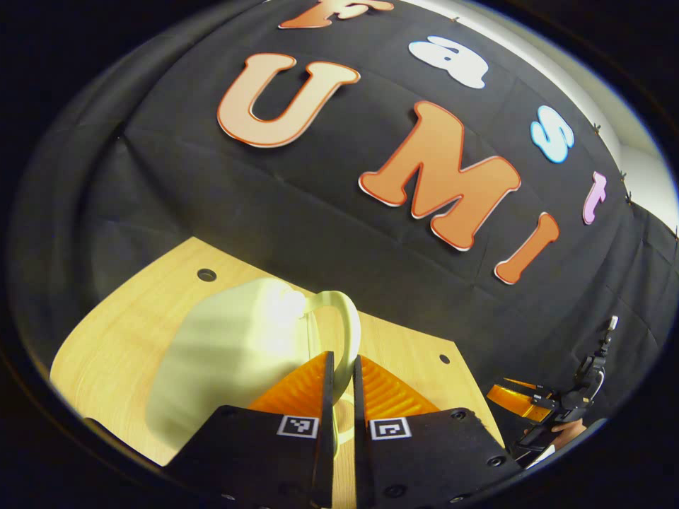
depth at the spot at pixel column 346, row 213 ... 60.4 cm.
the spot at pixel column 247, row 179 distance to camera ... 56.0 cm.
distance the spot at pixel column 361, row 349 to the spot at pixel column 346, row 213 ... 47.0 cm.
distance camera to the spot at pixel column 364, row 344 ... 68.1 cm.
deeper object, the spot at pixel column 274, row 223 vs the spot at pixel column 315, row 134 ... The spot at pixel column 274, row 223.
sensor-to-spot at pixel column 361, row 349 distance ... 65.3 cm.
